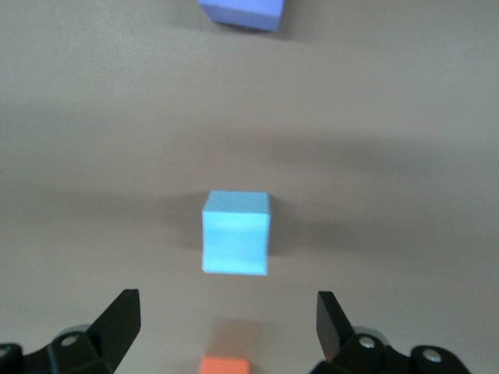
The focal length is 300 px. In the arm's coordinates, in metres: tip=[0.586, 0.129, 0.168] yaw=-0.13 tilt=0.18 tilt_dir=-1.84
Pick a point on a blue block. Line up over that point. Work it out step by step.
Blue block: pixel (235, 232)
Spot straight below the gripper: (240, 221)
Error right in the image ≈ -0.005 m
Error up in the image ≈ -0.011 m
Image right, in the arm's axes = (cos(yaw), sin(yaw)) = (cos(-0.13), sin(-0.13)) = (0.992, -0.130)
Image up, in the arm's axes = (-sin(yaw), cos(yaw)) = (0.130, 0.992)
Move = error right × image right + error up × image up = -0.005 × (0.992, -0.130) + (-0.011) × (0.130, 0.992) = (-0.006, -0.010) m
New position = tip + move = (0.586, 0.129) + (-0.006, -0.010) = (0.580, 0.119) m
Distance to move = √((-0.006)² + (-0.010)²) = 0.012 m
Lined up before moving (within 0.02 m)? 0.012 < 0.02, so yes
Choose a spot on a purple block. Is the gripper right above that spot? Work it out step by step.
Purple block: pixel (242, 12)
Spot straight below the gripper: (240, 221)
Error right in the image ≈ 0.006 m
Error up in the image ≈ 0.165 m
Image right, in the arm's axes = (cos(yaw), sin(yaw)) = (cos(-0.13), sin(-0.13)) = (0.992, -0.130)
Image up, in the arm's axes = (-sin(yaw), cos(yaw)) = (0.130, 0.992)
Move = error right × image right + error up × image up = 0.006 × (0.992, -0.130) + 0.165 × (0.130, 0.992) = (0.027, 0.163) m
New position = tip + move = (0.586, 0.129) + (0.027, 0.163) = (0.613, 0.292) m
Distance to move = √(0.027² + 0.163²) = 0.165 m
Lined up (within 0.02 m)? 0.165 ≥ 0.02, so no
